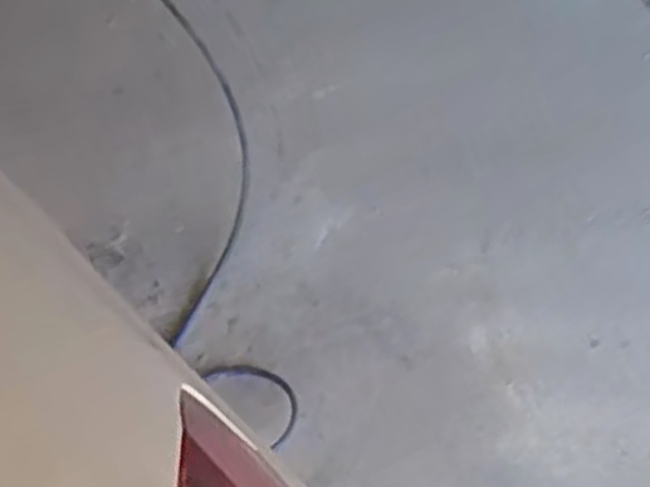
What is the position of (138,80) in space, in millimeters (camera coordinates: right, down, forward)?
(-328, -292, 1723)

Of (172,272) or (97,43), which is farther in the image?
(97,43)

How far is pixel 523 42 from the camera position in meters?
1.608

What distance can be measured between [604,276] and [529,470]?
12.94 inches

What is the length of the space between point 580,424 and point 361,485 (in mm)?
324

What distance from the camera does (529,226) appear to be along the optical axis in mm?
1461

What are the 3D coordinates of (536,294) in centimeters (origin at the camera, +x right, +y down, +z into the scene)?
(32.8, 7.9, 139.8)

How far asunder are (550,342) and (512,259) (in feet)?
0.511

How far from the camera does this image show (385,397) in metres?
1.307

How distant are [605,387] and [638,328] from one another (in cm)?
10.8

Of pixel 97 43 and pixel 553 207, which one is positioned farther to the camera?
pixel 97 43

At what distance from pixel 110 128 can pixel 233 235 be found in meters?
0.369

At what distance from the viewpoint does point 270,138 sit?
1470 millimetres

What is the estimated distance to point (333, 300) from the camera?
1.460 metres

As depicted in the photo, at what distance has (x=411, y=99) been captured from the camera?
1.564m

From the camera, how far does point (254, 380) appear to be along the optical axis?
1387 mm

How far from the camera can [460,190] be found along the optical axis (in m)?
1.522

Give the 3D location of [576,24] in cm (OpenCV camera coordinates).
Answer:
(44.9, -38.7, 161.7)

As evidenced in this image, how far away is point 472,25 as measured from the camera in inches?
64.03

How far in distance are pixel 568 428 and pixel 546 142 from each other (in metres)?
0.498
